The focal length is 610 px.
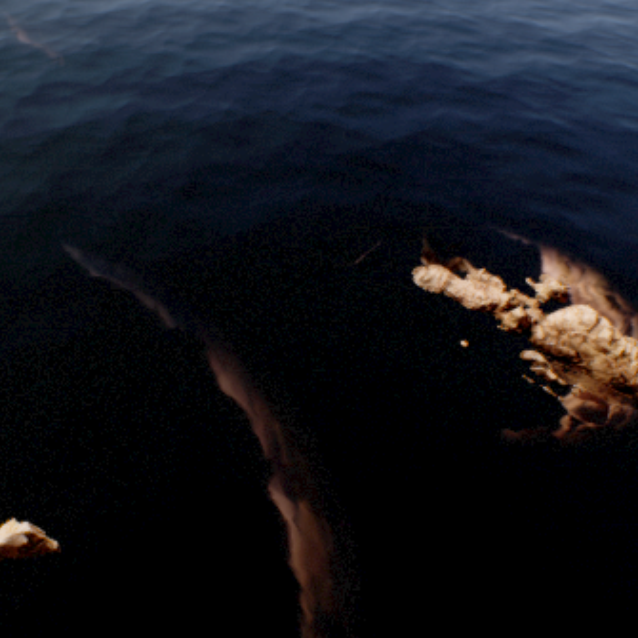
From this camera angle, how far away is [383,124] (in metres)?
54.9

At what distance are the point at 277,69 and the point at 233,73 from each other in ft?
15.2

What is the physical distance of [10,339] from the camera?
101 ft

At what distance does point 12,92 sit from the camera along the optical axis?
51.1 metres

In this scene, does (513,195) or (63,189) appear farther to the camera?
(513,195)

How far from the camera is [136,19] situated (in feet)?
220

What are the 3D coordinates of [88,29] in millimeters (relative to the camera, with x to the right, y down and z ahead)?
(-25269, -31610, 63574)

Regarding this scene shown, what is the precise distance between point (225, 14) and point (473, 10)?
106 ft

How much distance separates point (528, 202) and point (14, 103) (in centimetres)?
4291

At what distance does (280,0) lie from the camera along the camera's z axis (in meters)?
76.9

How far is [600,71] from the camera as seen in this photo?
69832 mm

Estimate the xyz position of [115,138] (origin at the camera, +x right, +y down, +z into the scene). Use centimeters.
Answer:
(-1663, -1468, 4753)

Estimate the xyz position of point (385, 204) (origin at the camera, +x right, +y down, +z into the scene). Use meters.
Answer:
(4.54, -8.32, 45.41)

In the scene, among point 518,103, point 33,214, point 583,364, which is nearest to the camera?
point 583,364

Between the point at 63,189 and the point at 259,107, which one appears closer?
the point at 63,189

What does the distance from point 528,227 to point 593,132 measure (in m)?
19.0

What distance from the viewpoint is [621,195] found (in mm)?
50710

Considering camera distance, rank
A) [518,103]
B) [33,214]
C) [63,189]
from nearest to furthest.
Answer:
[33,214], [63,189], [518,103]

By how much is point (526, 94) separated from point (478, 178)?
1884 centimetres

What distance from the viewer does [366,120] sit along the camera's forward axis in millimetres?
55018

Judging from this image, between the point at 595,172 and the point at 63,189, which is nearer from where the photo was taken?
the point at 63,189

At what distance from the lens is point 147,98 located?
53396mm

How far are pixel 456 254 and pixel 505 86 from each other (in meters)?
30.4
